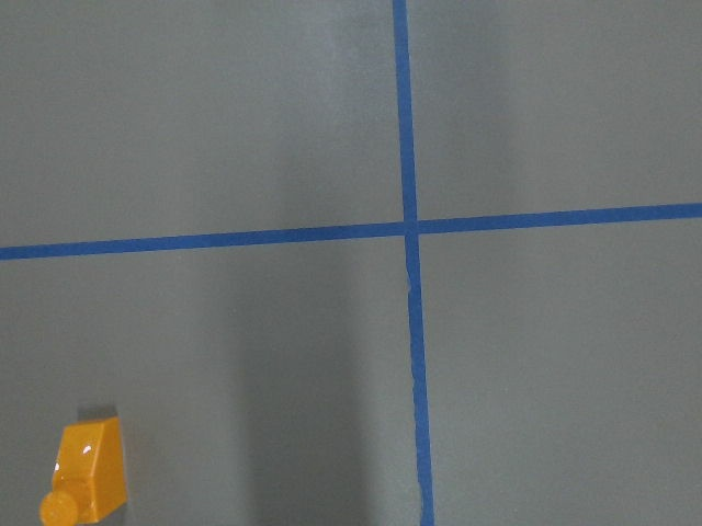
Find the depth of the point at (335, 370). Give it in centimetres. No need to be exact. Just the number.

37

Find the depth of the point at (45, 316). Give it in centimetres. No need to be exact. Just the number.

39

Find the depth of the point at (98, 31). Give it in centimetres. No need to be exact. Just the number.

40

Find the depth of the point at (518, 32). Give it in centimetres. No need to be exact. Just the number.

37

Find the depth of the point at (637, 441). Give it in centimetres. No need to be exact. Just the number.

35

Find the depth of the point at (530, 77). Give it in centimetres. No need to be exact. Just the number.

36

